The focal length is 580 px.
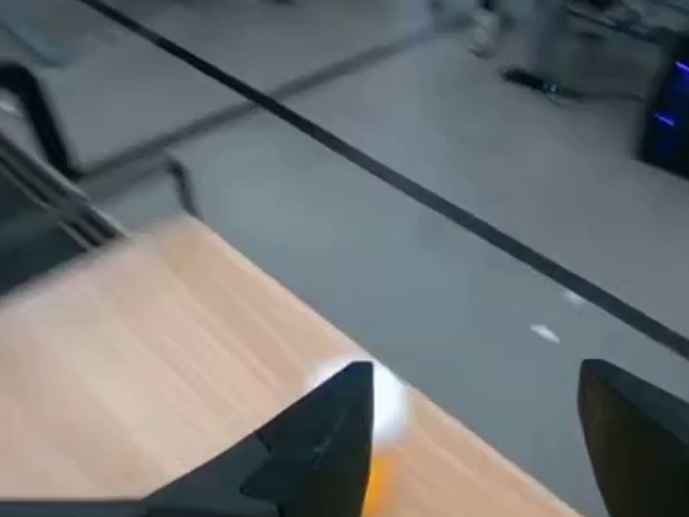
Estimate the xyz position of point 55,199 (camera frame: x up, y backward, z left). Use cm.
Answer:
(5.0, -53.6, 24.7)

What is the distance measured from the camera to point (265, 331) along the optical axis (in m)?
0.259

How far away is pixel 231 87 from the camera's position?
7.964 ft

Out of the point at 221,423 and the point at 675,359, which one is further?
the point at 675,359

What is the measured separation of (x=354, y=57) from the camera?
8.710 feet

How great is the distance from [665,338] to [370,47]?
188.8 cm

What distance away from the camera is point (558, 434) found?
130.7 cm

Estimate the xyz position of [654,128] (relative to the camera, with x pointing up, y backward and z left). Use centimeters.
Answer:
(48.7, -202.9, -115.6)

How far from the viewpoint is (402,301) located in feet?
5.296

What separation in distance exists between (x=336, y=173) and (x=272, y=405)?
72.14 inches

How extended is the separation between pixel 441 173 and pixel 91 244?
165.3 cm

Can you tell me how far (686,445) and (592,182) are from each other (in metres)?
2.160

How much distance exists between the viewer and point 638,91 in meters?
2.467

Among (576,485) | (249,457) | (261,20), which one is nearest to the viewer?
(249,457)

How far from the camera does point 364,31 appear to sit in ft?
9.377

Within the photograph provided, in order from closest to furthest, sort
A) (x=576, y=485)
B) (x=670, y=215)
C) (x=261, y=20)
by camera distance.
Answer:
(x=576, y=485), (x=670, y=215), (x=261, y=20)

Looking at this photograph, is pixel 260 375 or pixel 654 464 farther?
pixel 260 375

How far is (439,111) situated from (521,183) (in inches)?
21.05

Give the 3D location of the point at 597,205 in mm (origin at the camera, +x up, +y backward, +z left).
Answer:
(189, -1927, -888)

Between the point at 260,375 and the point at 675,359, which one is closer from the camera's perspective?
the point at 260,375

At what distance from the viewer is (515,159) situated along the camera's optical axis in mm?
2110

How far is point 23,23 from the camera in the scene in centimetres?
273.1

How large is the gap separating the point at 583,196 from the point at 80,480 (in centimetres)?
200.6
